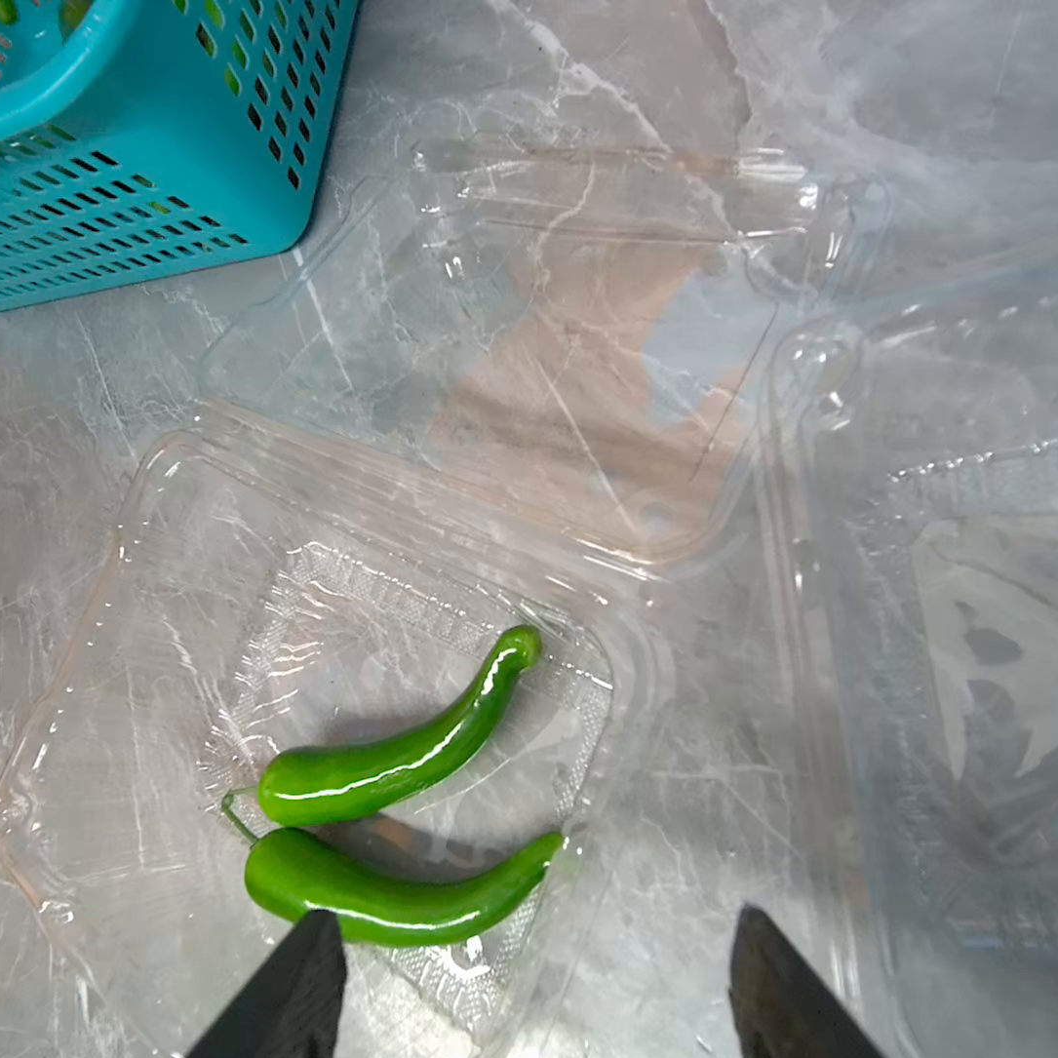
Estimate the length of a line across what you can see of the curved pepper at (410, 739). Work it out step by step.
Actual size: about 8.8 cm
Opposite edges: (268, 817), (516, 683)
Size in the image = sqrt((516 - 268)^2 + (817 - 683)^2) = 282 px
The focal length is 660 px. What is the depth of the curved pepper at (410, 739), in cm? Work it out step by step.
Depth = focal length * actual size / size in the image = 660 * 8.8 / 282 = 20.6 cm
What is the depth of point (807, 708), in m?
0.165
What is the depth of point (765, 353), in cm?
19.0
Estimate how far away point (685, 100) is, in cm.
22.1
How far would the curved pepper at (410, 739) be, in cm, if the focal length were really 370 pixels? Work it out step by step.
Depth = focal length * actual size / size in the image = 370 * 8.8 / 282 = 11.5 cm
